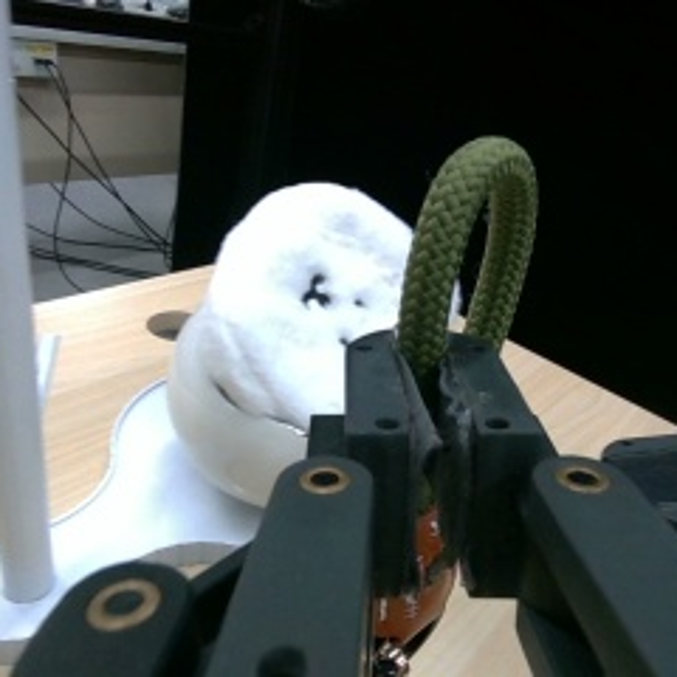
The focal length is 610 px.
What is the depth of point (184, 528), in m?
0.301
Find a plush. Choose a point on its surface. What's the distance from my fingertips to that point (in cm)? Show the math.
Where the fingertips would meet: at (418, 379), depth: about 11.4 cm
Plush: at (306, 286), depth: about 29.8 cm
Forward = object depth - fingertip depth = 29.8 - 11.4 = 18.4 cm
Right of the fingertips: about -3.9 cm
Down from the fingertips: about -3.3 cm
Straight-line distance = sqrt(forward^2 + right^2 + down^2) = sqrt(18.4^2 + (-3.9)^2 + (-3.3)^2) = 19.1 cm
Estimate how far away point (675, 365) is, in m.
1.013
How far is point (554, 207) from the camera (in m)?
1.053
